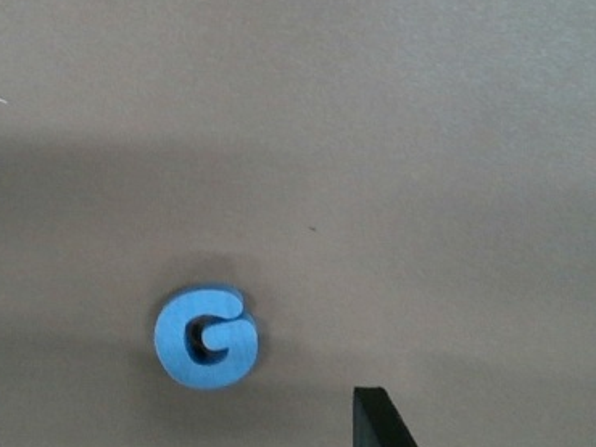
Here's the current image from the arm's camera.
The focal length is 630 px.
i need the depth for the spot at (169,208)
Measure in inches.
7.5in.

From this vantage point, how far off is the spot at (543,121)? Measure in inches.
7.5in.

Guess how far the spot at (4,417) is from the lens. Measure in inches.
7.9in.

Let me know the depth of the spot at (585,409). Measure in inches.
8.2in.

Estimate the true distance between the spot at (4,417) and the spot at (532,84). Measure in inches.
7.8in.

i need the depth for the spot at (379,86)
Measure in inches.
7.3in.

Distance of the spot at (532,84) from the lens? Measure in inches.
7.4in.

Could you check if the spot at (86,254) is closer to the camera than 4in? (yes/no)
No.

